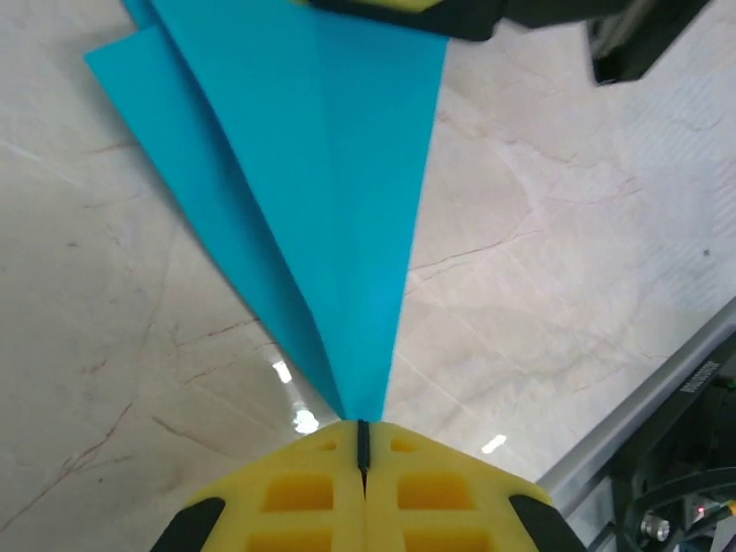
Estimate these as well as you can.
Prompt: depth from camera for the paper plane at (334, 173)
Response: 10.2 centimeters

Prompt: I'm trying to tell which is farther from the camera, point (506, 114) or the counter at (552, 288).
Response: the counter at (552, 288)

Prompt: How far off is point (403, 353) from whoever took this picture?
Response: 12.3 centimeters

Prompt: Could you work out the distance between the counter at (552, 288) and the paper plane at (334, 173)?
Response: 10.3 centimeters

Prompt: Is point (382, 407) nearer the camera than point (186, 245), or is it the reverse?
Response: point (186, 245)

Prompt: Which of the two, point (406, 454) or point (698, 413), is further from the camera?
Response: point (698, 413)

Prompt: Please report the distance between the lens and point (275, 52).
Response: 9.0 centimeters

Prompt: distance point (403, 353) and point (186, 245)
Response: 6.3 centimeters

